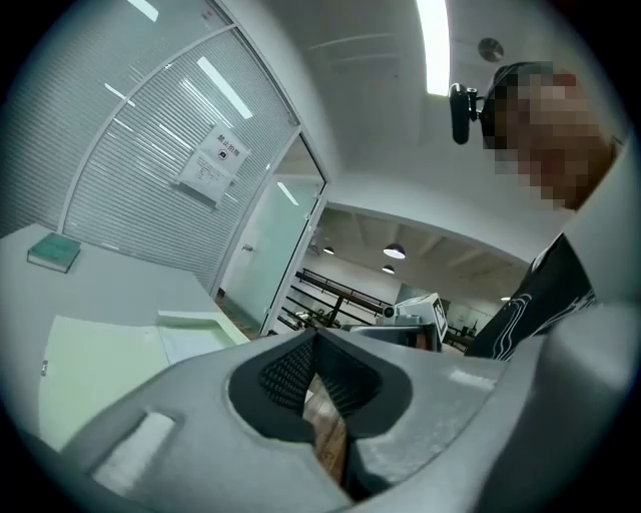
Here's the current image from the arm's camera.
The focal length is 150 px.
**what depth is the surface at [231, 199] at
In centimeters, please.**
approximately 105.3 cm

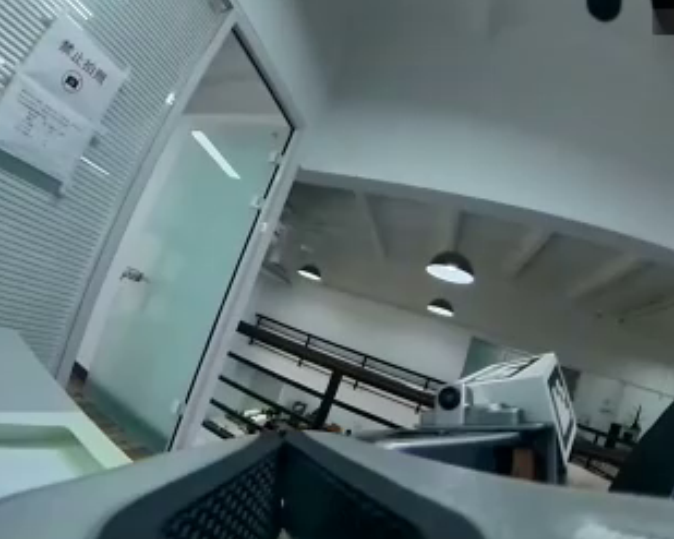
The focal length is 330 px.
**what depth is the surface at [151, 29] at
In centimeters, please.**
approximately 98.3 cm

